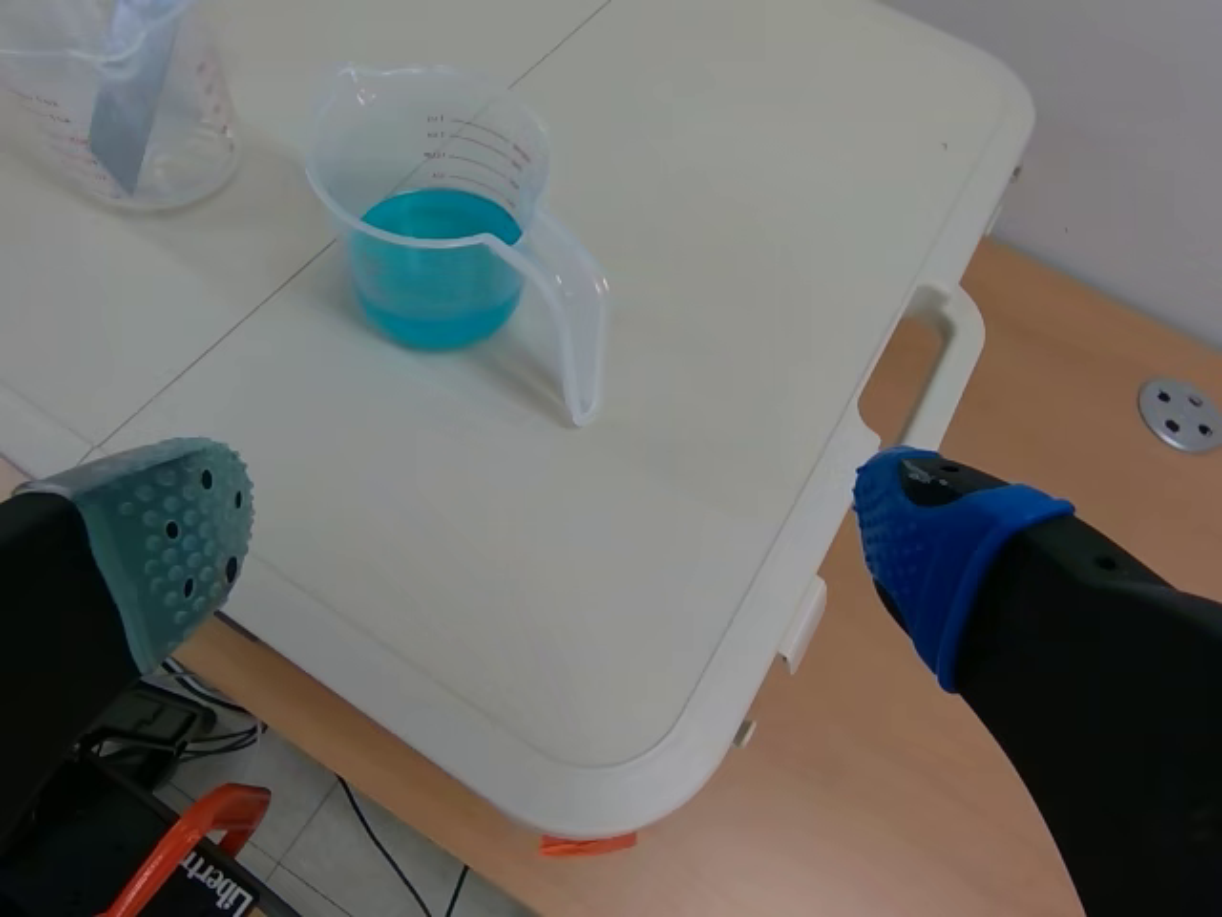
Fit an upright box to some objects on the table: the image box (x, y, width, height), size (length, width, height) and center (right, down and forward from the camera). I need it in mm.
- clear plastic measuring cup: [307, 65, 300, 361]; [133, 88, 85]; [-65, -81, 316] mm

